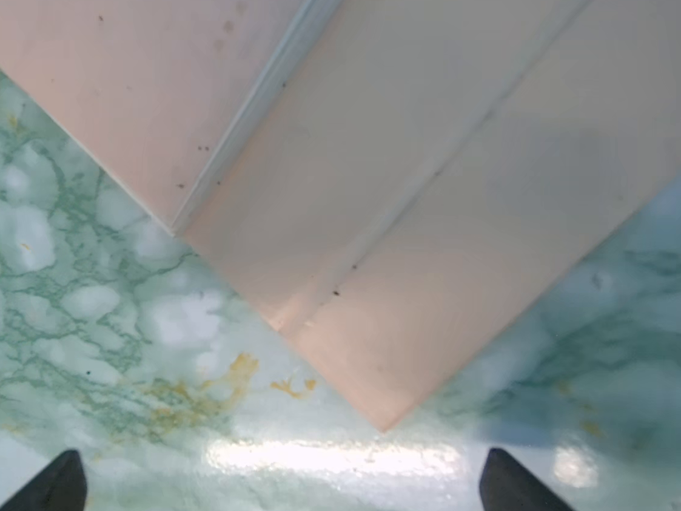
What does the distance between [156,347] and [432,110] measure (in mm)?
103

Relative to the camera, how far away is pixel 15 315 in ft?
0.430

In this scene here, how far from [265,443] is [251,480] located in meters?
0.014

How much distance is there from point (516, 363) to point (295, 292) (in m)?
0.057

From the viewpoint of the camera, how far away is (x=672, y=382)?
0.105 meters

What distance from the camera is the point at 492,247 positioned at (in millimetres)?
104

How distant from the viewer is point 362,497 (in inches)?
4.85

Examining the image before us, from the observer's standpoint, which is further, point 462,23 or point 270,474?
point 270,474

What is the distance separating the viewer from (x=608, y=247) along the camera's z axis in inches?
3.97

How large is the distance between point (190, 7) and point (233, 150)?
0.033m

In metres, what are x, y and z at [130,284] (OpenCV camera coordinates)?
(-0.067, 0.009, 0.121)

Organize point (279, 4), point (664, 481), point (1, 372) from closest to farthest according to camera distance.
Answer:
1. point (279, 4)
2. point (664, 481)
3. point (1, 372)

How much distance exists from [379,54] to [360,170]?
0.026 m

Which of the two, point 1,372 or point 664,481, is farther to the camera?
point 1,372

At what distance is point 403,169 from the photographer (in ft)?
0.338

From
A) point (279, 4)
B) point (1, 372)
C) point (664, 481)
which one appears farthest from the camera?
point (1, 372)

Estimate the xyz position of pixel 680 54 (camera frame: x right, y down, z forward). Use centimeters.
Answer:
(6.5, -3.7, 9.2)

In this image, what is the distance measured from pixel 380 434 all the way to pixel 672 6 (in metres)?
0.110

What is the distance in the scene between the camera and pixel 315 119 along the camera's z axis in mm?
104

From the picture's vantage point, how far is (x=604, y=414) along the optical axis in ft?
0.356

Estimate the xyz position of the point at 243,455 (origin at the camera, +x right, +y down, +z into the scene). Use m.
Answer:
(-0.031, 0.059, 0.127)

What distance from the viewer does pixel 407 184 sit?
104mm

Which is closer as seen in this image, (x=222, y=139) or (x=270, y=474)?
(x=222, y=139)
